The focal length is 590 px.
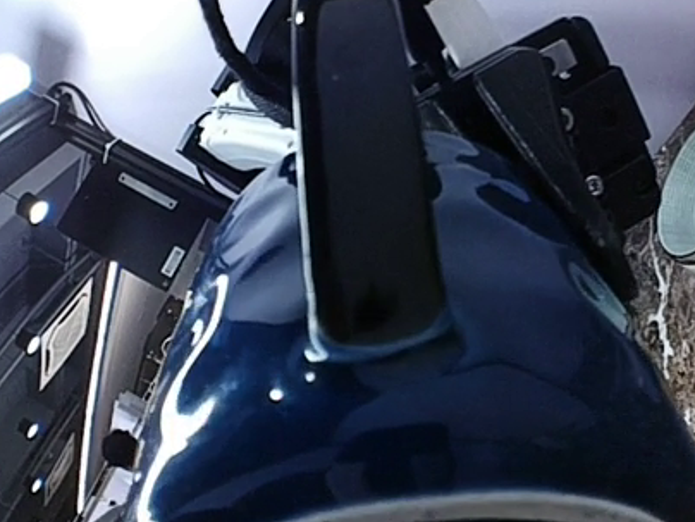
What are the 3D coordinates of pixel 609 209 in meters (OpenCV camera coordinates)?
(0.082, -0.016, 0.172)

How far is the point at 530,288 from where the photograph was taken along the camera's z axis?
6.4 cm

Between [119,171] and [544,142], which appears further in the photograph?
[119,171]

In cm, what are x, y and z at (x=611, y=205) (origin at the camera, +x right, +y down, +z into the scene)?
(8.3, -1.7, 17.2)

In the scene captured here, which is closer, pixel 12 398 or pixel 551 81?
pixel 551 81

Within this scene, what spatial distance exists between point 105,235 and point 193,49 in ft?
1.25

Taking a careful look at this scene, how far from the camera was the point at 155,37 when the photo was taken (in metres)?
0.70

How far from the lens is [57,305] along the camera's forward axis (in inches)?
169.20

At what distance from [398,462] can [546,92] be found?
0.11m

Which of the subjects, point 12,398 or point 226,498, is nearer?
point 226,498

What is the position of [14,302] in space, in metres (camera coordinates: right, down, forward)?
(-2.449, 0.306, 3.867)

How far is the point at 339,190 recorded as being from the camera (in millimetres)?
61

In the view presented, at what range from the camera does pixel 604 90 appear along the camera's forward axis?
17.1cm

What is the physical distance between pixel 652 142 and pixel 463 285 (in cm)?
67.4

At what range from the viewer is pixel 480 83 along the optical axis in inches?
5.75

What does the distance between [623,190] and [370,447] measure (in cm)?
15.1

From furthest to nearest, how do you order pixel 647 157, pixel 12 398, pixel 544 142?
pixel 12 398 → pixel 647 157 → pixel 544 142

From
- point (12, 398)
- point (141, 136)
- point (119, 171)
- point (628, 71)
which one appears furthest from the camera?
point (12, 398)

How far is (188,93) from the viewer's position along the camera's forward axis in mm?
752

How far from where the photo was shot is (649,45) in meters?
0.56

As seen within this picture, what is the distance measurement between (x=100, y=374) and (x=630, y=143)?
4.80 meters

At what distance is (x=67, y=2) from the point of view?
2.269ft
